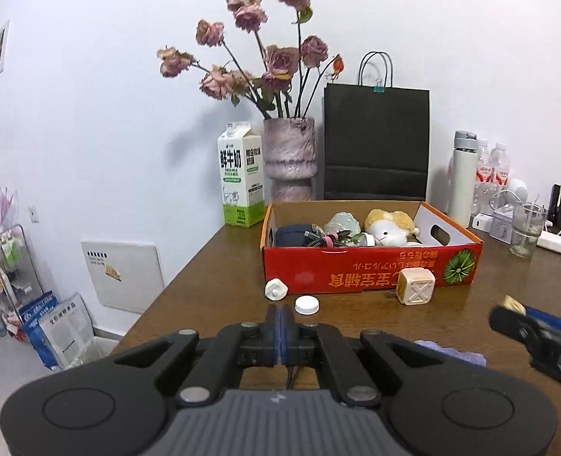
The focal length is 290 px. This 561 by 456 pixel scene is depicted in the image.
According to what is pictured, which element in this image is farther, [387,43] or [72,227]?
[72,227]

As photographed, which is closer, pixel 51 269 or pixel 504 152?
pixel 504 152

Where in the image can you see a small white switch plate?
[33, 214]

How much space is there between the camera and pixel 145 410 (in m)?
0.048

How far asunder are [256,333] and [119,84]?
3.283 feet

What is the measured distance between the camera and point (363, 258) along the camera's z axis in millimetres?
351

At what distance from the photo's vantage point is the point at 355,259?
35.2 cm

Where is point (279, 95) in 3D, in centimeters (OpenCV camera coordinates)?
(-0.1, -29.5, 58.5)

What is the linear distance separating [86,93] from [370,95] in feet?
3.147

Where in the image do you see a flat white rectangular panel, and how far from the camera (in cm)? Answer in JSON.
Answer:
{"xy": [124, 276], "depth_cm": 101.3}

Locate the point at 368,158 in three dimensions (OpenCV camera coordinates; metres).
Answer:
(0.204, -0.163, 0.628)

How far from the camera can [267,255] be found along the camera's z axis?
0.353 meters

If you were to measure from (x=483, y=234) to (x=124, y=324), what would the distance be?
1414mm

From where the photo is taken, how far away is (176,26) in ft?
2.215

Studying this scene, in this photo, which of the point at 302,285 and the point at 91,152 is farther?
the point at 91,152

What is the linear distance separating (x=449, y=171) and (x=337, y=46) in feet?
1.508

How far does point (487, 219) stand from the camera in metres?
0.577

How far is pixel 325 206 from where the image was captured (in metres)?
0.560

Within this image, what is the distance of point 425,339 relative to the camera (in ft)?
0.902

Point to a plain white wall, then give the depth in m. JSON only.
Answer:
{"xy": [92, 100], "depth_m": 0.794}

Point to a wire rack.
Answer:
[4,260]

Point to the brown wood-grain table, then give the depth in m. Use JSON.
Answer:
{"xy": [214, 291], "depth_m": 0.392}
